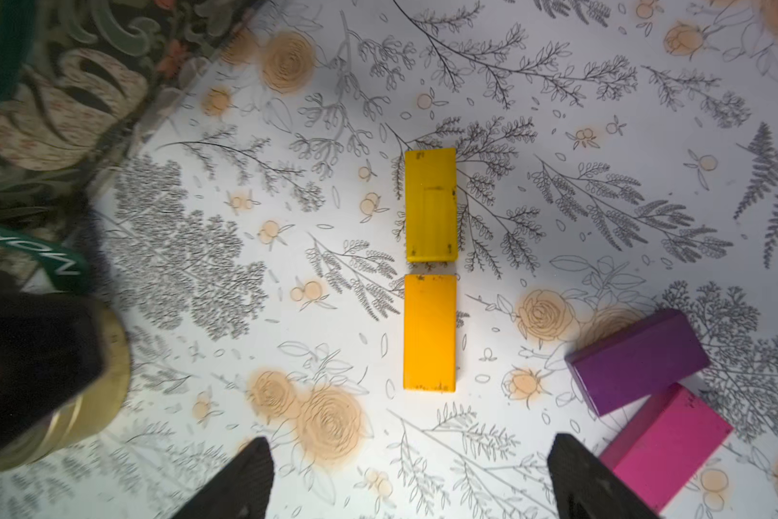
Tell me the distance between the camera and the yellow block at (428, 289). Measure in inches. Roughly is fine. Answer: 7 inches
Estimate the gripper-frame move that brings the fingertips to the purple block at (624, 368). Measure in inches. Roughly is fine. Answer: 4 inches to the right / 1 inch down / 3 inches forward
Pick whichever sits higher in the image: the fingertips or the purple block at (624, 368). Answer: The purple block at (624, 368)
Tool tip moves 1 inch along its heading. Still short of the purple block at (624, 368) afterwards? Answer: Yes
